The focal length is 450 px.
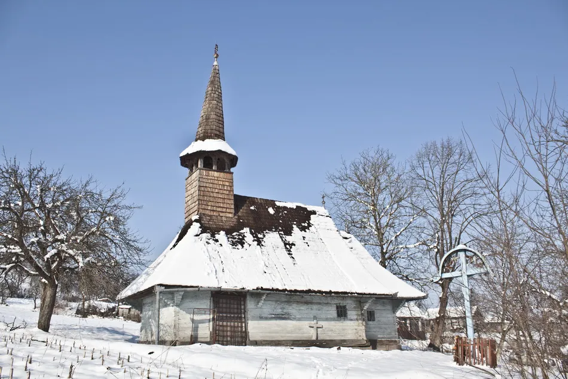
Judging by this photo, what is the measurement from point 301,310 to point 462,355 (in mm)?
7055

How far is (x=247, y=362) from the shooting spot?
11211 mm

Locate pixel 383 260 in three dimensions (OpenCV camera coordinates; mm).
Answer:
(5953, 4273, 27031)

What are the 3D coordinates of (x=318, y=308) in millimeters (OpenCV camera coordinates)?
(1464, 5054, 19250)

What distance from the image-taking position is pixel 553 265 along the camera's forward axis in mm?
5312

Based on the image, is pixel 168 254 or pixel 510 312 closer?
pixel 510 312

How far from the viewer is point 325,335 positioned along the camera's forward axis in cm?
1897

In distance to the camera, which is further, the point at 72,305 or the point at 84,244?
the point at 72,305

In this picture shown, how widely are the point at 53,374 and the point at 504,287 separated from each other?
23.1ft

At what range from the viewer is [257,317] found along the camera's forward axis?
1795 centimetres

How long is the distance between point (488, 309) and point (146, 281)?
45.5 feet

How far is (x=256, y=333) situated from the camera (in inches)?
696

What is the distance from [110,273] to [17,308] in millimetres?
29309

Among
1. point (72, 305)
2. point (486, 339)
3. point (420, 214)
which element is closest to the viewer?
point (486, 339)

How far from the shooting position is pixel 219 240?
19.7 metres

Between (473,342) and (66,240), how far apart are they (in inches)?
570

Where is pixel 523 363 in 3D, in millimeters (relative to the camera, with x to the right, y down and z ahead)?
(2740, 1994, 5172)

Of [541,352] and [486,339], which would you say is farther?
[486,339]

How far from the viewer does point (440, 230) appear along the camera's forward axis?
78.3ft

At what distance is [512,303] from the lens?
194 inches

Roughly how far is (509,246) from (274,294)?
14.1 metres

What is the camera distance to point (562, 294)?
5.59m

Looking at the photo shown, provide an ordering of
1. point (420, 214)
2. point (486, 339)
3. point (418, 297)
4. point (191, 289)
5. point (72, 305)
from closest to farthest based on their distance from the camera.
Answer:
point (486, 339) < point (191, 289) < point (418, 297) < point (420, 214) < point (72, 305)
